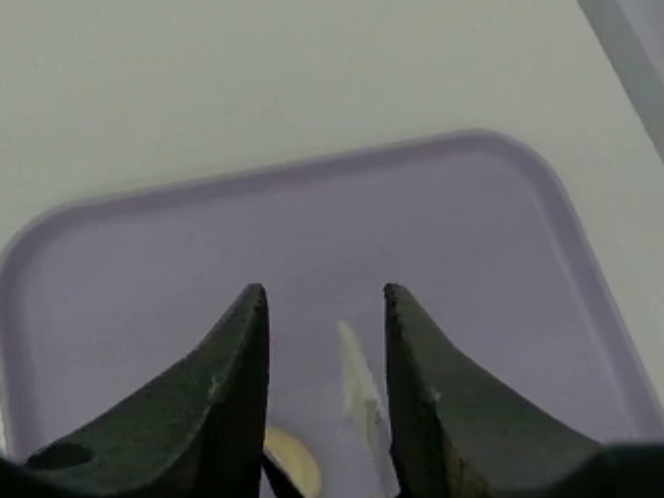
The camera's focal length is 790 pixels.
the lilac tray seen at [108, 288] L/R of the jaws: left
axial distance tip to the lilac tray: 3.1 in
